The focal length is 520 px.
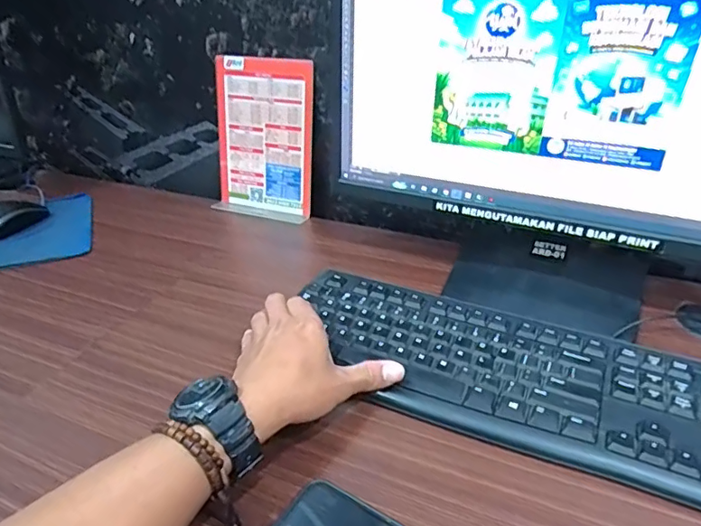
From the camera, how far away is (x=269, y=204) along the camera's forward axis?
77.8 cm

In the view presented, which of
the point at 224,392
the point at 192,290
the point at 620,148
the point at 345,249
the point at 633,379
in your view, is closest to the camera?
the point at 224,392

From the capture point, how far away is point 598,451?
375 mm

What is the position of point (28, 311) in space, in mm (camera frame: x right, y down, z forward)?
(-349, 52, 553)

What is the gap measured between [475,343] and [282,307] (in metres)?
0.174

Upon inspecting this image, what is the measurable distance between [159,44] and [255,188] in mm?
256

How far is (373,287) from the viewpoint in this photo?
0.550 meters

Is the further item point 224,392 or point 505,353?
point 505,353

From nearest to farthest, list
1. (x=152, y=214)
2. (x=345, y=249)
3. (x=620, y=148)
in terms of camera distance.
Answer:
1. (x=620, y=148)
2. (x=345, y=249)
3. (x=152, y=214)

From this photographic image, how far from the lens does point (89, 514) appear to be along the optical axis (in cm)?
26.6

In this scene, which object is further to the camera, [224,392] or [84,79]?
[84,79]

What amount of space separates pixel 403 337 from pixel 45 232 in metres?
0.536

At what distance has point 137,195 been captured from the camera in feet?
2.718

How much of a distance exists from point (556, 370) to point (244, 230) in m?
0.460

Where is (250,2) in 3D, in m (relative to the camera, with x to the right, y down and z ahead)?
(-0.131, -0.340, 0.678)

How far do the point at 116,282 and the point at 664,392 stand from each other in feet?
1.832

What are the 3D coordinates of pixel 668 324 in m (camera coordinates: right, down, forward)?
(0.310, 0.061, 0.524)

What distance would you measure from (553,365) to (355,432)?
6.95 inches

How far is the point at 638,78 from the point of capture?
457 millimetres

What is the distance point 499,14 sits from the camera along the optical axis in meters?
0.481

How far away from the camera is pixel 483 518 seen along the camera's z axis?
34.6 centimetres

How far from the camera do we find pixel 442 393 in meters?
0.420

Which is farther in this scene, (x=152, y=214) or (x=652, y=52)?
(x=152, y=214)
